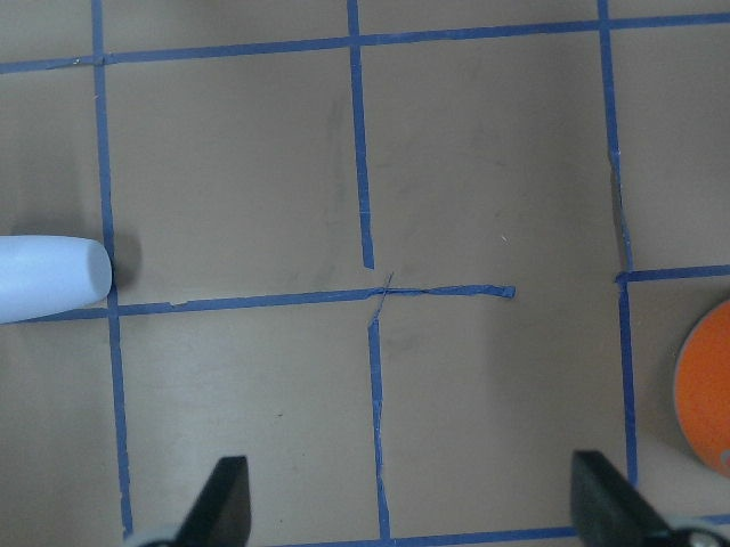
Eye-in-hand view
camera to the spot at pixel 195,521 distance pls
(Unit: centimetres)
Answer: Maybe 11.3 centimeters.
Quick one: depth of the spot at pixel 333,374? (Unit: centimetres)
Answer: About 49.8 centimeters.
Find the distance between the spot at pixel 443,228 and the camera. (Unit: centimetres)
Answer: 49.8 centimeters or so.
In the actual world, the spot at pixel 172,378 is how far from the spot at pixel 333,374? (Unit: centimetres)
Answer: Approximately 15.2 centimeters.
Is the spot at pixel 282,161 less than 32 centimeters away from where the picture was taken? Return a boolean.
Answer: False
